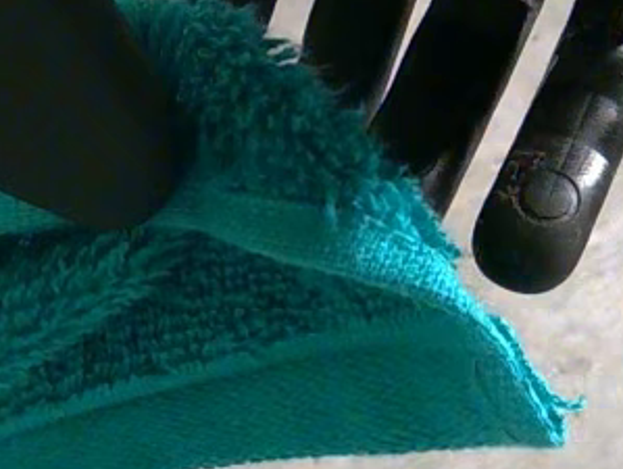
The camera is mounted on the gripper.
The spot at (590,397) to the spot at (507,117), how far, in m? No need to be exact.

That's roughly 0.30 m.

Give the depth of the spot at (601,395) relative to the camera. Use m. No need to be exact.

That's 0.77 m.

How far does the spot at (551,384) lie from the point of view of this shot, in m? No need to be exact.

Looks like 0.77 m.

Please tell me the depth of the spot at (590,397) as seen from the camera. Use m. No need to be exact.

About 0.77 m from the camera.

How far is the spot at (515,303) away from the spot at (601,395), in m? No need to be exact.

Around 0.11 m, point to point.

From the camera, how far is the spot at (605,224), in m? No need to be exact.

Somewhere near 0.84 m.

